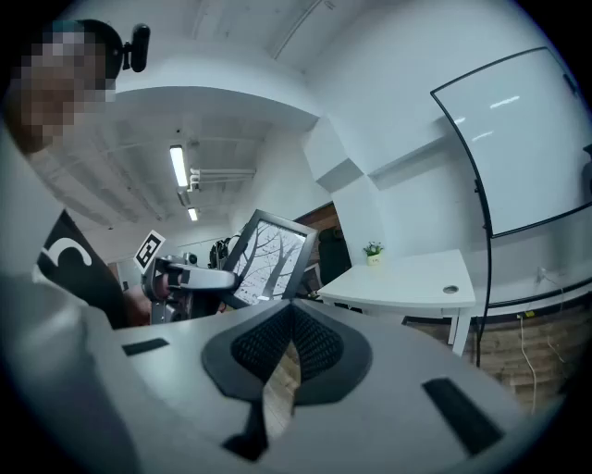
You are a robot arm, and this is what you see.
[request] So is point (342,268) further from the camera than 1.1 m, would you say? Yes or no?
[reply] Yes.
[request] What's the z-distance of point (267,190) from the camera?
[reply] It's roughly 2.54 m from the lens.
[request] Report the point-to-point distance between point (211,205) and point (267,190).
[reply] Around 2.88 m.
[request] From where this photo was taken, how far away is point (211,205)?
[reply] Depth: 4.25 m.
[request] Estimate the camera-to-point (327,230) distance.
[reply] I'd say 1.58 m.
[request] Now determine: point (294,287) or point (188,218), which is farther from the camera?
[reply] Point (188,218) is further away.
